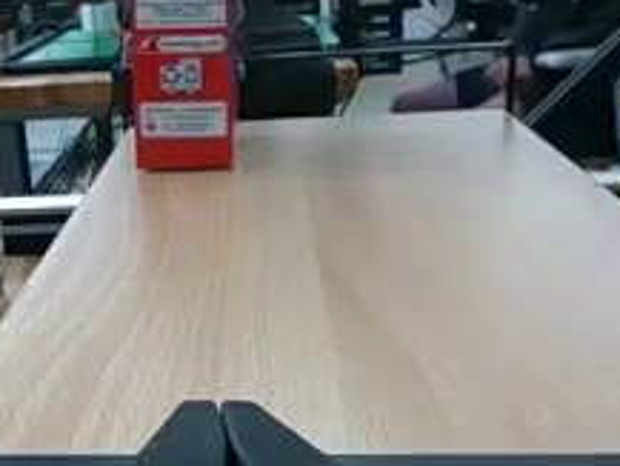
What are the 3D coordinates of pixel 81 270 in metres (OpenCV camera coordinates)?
(-0.074, 0.012, 0.292)

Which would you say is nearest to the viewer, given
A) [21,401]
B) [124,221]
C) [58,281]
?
[21,401]

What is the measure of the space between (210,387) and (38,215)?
64.4 cm

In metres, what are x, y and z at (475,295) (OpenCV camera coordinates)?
(0.044, 0.018, 0.267)

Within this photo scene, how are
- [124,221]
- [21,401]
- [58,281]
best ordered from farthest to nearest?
[124,221], [58,281], [21,401]

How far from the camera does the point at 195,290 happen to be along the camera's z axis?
0.276 meters

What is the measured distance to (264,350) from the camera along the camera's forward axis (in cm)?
23.5

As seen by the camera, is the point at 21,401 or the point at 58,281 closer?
the point at 21,401

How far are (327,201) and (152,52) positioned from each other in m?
0.101

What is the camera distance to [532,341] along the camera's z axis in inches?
9.35

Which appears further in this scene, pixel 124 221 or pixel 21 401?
pixel 124 221

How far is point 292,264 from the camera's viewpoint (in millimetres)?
297

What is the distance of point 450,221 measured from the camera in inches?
13.24

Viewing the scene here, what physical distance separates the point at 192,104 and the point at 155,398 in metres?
0.211

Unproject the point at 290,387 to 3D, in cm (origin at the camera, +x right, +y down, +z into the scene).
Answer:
(-0.5, 3.6, 21.5)

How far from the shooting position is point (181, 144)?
0.403 metres

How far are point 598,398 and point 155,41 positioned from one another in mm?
246

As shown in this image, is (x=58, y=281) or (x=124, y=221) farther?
(x=124, y=221)

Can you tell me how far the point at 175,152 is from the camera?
1.326 ft

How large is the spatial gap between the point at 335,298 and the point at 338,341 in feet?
0.096

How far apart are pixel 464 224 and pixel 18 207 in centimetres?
60.0

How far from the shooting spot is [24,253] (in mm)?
769

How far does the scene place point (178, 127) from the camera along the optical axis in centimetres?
40.0
